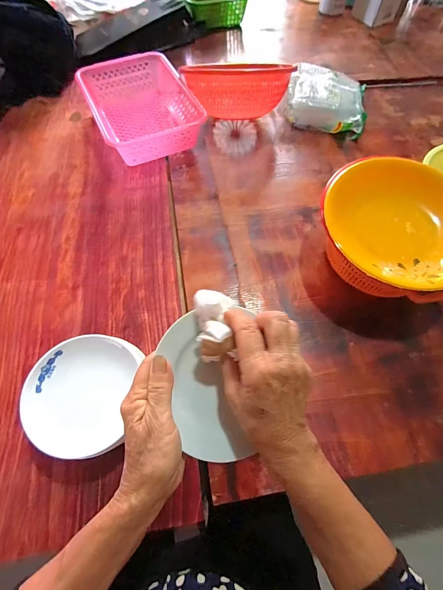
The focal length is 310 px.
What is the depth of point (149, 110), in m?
0.658
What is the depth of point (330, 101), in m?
0.733
